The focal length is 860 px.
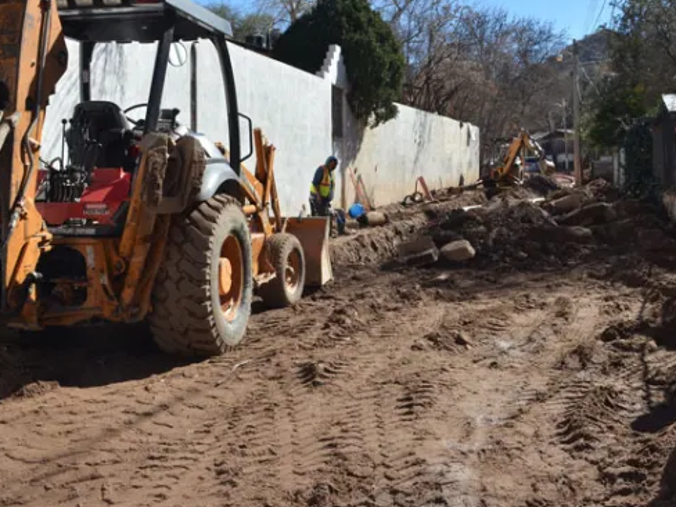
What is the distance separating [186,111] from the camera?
39.2 ft

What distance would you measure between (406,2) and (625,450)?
2896 cm

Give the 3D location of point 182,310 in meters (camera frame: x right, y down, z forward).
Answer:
(-1.10, 0.41, 6.08)

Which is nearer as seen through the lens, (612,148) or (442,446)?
(442,446)

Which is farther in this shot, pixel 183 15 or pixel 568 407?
pixel 183 15

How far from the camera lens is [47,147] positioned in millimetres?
9386

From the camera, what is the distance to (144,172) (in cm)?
573

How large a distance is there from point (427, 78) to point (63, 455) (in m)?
30.7

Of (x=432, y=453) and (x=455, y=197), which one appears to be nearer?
(x=432, y=453)

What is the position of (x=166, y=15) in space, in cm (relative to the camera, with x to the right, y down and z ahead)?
(-127, -176, 628)

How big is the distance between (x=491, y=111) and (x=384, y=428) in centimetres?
4366

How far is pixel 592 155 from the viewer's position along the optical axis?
47.4 meters

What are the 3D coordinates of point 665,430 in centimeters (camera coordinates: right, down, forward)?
(177, 95, 469)

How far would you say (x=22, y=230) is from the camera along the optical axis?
5259 millimetres

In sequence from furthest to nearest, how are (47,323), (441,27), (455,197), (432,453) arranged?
(441,27)
(455,197)
(47,323)
(432,453)

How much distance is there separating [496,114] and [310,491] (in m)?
45.8

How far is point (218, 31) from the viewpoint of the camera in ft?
22.9

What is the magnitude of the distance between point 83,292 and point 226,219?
4.15ft

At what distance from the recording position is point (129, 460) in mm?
4584

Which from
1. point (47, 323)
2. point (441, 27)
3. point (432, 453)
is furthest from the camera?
point (441, 27)

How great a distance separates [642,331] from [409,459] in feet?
12.1

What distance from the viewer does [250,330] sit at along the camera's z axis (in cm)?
784

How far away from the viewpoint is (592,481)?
4220mm
